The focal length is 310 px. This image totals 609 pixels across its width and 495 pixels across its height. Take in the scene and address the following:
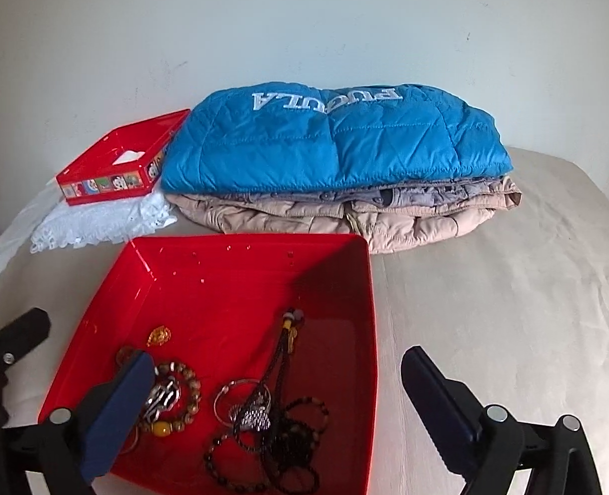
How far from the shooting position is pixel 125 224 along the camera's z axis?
1.338 ft

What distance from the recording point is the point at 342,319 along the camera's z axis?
28.4 centimetres

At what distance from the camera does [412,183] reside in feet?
1.164

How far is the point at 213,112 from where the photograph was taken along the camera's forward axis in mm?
417

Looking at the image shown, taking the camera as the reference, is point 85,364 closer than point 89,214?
Yes

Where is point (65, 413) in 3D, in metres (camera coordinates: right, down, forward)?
(-0.064, 0.044, 0.055)

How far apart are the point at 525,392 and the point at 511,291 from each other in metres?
0.118

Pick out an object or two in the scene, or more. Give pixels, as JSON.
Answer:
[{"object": "black cord necklace", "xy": [280, 356]}, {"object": "thin hoop", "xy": [238, 399]}, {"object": "dark bead bracelet", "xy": [235, 467]}]

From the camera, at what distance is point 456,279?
30.5cm

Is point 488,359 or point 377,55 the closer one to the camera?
point 488,359

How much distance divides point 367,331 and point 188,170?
0.993 feet

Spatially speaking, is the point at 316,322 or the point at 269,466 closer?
the point at 269,466

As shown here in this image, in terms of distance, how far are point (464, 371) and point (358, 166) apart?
0.788 feet

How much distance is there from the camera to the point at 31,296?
332 mm

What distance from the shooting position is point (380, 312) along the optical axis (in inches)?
11.23

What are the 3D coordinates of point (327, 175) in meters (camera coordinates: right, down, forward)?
(0.027, -0.083, 0.351)

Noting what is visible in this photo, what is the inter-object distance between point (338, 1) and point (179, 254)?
0.513 meters

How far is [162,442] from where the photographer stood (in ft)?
0.653
